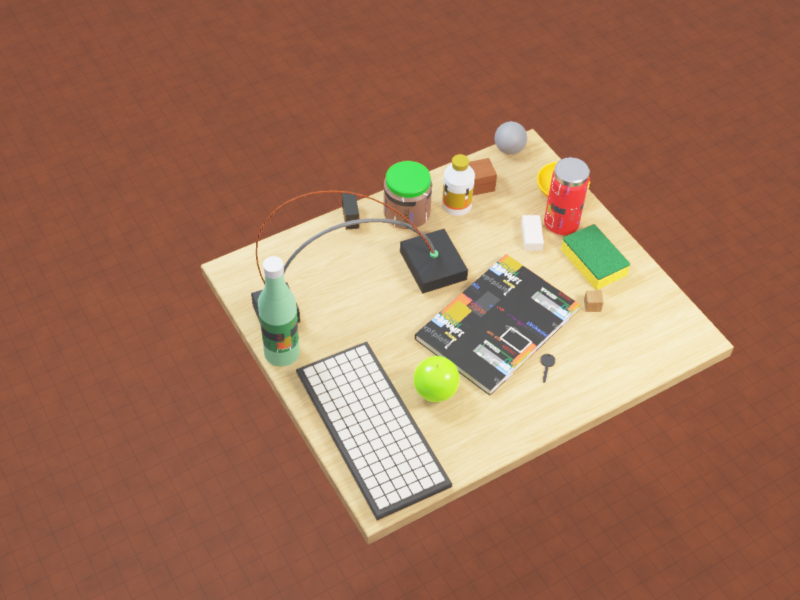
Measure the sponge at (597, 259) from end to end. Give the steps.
True size ≈ 11.6 cm
Edges: (574, 232), (616, 280)
Size in the image = √((616 - 574)² + (280 - 232)²) = 64 px
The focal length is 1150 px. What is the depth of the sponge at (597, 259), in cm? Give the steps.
Distance from the camera = focal length × true size / size in the image = 1150 × 11.6 / 64 = 208.4 cm
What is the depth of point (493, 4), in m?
4.00
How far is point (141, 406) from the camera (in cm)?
296.6
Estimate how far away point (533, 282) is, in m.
2.01
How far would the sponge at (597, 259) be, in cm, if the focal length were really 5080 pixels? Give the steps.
Distance from the camera = focal length × true size / size in the image = 5080 × 11.6 / 64 = 920.8 cm
